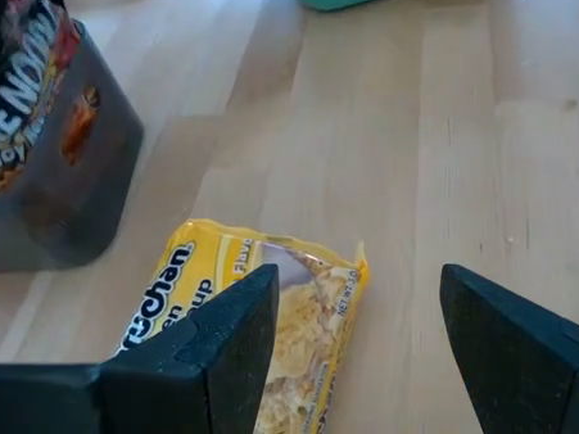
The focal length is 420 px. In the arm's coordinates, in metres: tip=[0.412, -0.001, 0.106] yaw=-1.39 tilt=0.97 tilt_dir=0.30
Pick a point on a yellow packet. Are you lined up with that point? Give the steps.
Yellow packet: pixel (308, 322)
Where the gripper would land, going straight down: (379, 380)
Offset right in the image: about -0.029 m
Offset up in the image: about 0.018 m
Image right, in the arm's axes = (cos(yaw), sin(yaw)) = (cos(-1.39), sin(-1.39)) = (0.180, -0.984)
Image up, in the arm's axes = (-sin(yaw), cos(yaw)) = (0.984, 0.180)
Move = offset right * image right + offset up * image up = -0.029 * (0.180, -0.984) + 0.018 * (0.984, 0.180) = (0.012, 0.032) m
New position = tip + move = (0.412, -0.001) + (0.012, 0.032) = (0.424, 0.031) m
Distance to move = sqrt(0.012^2 + 0.032^2) = 0.034 m
Lined up (within 0.02 m)? 0.034 >= 0.02, so no
